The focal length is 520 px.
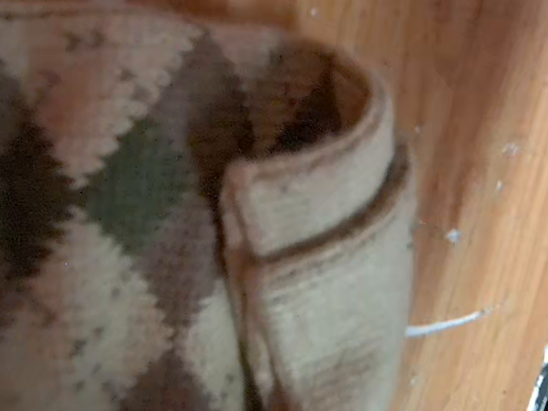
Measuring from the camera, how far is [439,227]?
113mm

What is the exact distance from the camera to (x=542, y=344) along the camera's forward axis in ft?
0.486

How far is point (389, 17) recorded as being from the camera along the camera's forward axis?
9.2cm

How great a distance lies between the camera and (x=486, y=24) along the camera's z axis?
102 mm

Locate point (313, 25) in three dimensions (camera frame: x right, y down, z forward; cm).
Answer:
(0.7, -2.8, 8.5)

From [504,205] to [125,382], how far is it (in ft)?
0.306

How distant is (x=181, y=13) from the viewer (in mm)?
75

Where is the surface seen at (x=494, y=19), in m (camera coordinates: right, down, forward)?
(0.046, -0.036, 0.103)

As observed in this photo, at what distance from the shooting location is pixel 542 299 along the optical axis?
0.141 m

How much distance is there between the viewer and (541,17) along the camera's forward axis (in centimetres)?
11.0

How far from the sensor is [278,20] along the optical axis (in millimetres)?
82

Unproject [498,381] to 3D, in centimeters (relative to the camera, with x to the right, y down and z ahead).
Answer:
(6.4, 4.6, 14.2)

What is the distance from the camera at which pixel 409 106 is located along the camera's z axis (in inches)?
3.91
